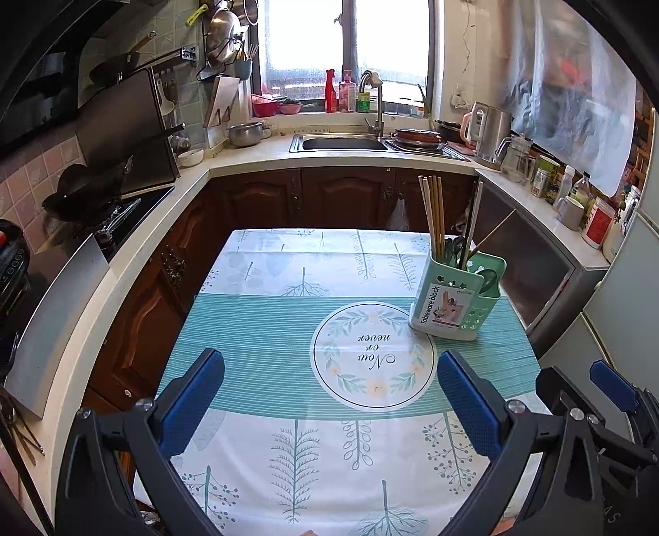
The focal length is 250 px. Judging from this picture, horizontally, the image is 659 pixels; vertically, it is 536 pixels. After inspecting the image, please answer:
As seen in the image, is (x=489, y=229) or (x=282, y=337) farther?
(x=489, y=229)

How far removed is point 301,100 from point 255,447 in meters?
1.58

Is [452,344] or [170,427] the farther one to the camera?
[452,344]

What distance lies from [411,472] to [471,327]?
9.66 inches

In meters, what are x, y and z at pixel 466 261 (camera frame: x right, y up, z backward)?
(0.218, 0.026, -0.352)

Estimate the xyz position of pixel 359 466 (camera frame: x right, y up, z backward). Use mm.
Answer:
(41, -234, -250)

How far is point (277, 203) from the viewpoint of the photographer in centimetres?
94.6

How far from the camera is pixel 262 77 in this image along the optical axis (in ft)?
3.64

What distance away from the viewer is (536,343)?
61.3cm

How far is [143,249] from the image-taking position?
44.5cm

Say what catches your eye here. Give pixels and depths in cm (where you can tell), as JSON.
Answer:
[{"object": "stove", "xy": [103, 215]}, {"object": "sink", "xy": [342, 143], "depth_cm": 104.2}, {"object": "mint-green utensil holder", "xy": [457, 301], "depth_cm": 33.3}, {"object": "desk", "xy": [288, 474], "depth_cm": 24.2}, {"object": "printed tablecloth", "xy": [264, 330], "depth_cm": 40.9}]

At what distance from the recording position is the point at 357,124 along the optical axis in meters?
1.21

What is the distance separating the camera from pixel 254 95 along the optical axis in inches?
42.74

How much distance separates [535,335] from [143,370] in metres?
1.11

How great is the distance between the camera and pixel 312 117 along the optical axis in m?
1.19

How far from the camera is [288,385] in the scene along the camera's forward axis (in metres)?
0.34

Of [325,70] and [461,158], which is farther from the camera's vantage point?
[325,70]

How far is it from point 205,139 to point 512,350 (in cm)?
126.4
